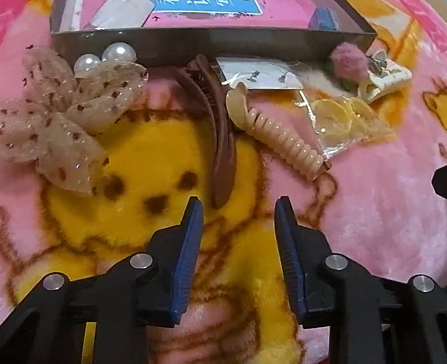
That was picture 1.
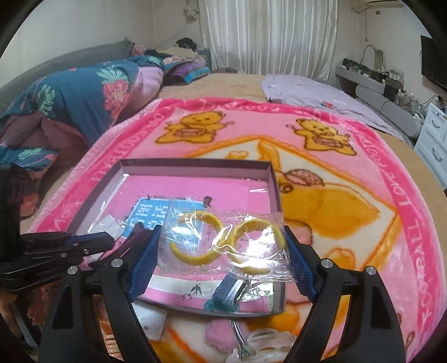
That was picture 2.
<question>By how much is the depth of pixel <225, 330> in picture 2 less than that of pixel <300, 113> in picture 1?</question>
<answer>10.2 cm</answer>
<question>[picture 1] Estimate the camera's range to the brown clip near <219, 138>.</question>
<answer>16.5 cm</answer>
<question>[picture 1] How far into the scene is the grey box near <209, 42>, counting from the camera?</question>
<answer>19.7 cm</answer>
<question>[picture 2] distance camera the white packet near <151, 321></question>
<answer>12.4 cm</answer>
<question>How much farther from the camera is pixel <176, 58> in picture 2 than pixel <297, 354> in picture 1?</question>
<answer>130.6 cm</answer>
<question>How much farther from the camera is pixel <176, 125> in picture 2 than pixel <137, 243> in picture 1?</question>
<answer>34.2 cm</answer>
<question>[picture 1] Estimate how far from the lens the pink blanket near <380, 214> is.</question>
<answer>19.0 cm</answer>
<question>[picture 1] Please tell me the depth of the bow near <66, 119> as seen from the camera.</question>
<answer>13.7 cm</answer>
